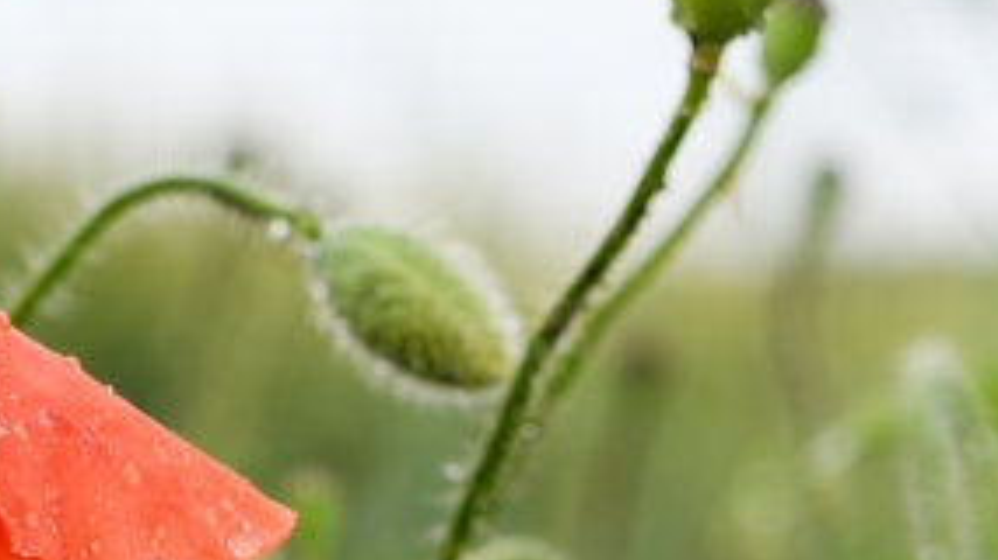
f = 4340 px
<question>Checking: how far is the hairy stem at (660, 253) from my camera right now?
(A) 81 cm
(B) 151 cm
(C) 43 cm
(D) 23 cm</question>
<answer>(C)</answer>
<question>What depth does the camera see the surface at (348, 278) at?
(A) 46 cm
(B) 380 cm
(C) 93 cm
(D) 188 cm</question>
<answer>(A)</answer>
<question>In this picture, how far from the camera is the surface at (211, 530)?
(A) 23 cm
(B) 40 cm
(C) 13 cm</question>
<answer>(B)</answer>
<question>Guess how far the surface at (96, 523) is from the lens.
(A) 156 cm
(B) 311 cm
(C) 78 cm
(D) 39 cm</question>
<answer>(D)</answer>
